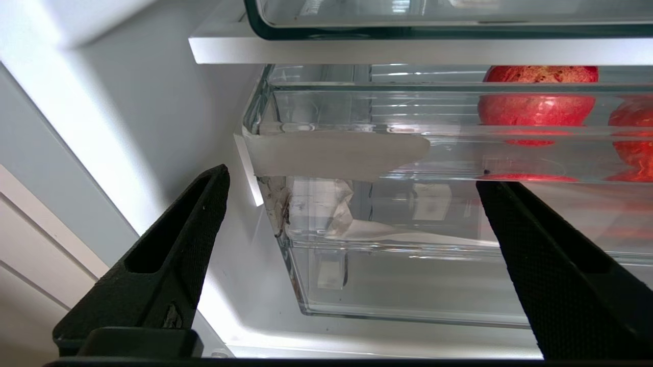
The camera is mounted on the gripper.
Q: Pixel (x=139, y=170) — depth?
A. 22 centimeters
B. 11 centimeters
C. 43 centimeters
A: B
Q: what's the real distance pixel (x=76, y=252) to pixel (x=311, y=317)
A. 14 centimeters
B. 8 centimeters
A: A
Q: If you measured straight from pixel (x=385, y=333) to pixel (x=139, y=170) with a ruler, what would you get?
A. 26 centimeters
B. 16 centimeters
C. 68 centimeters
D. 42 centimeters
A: B
